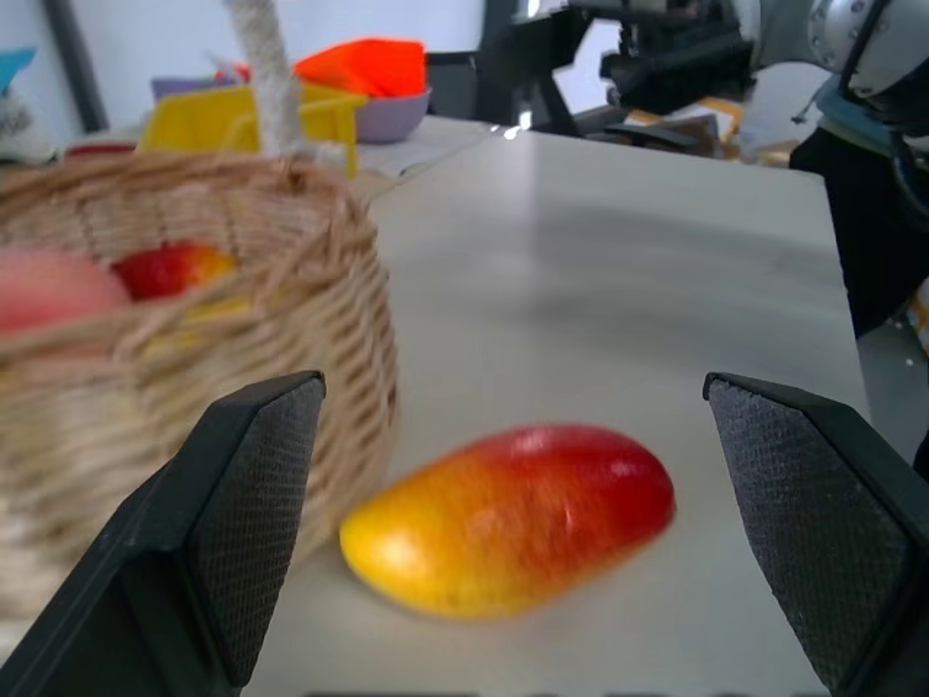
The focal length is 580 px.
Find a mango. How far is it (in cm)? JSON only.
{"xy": [510, 516], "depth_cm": 17.2}
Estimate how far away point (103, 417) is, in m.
0.137
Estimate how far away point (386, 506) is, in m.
0.181
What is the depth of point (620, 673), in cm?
17.3
